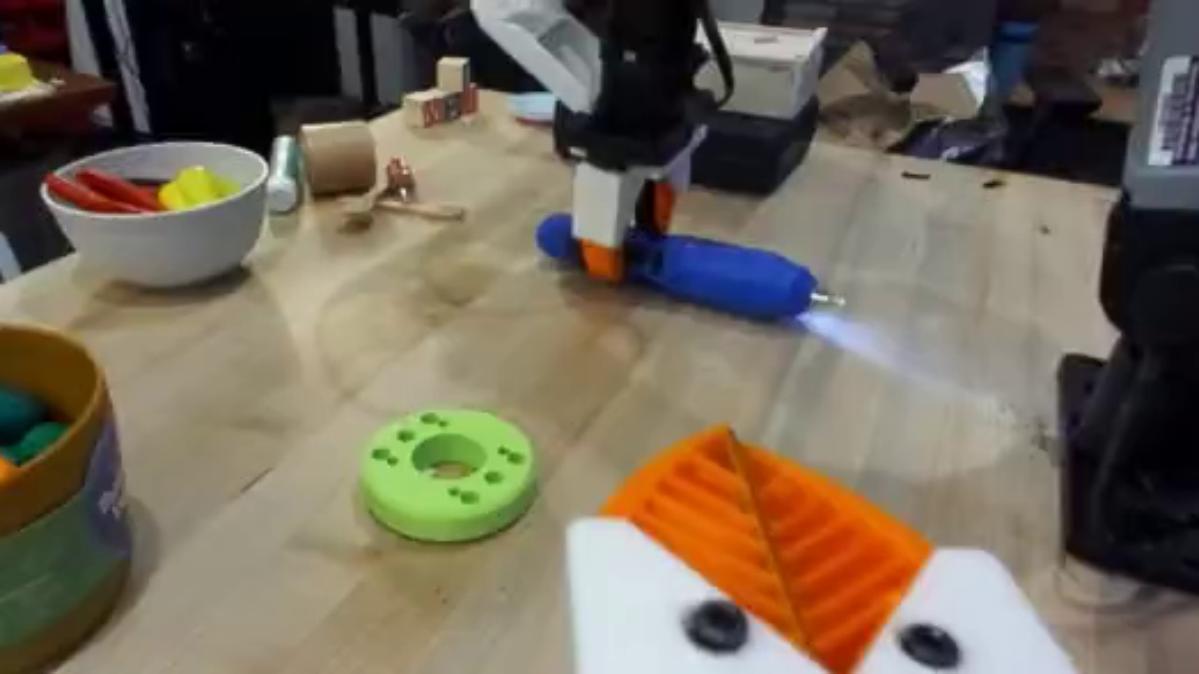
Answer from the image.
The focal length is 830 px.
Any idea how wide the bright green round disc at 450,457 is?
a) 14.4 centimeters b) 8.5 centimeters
b
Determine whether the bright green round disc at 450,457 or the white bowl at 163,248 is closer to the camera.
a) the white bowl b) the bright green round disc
b
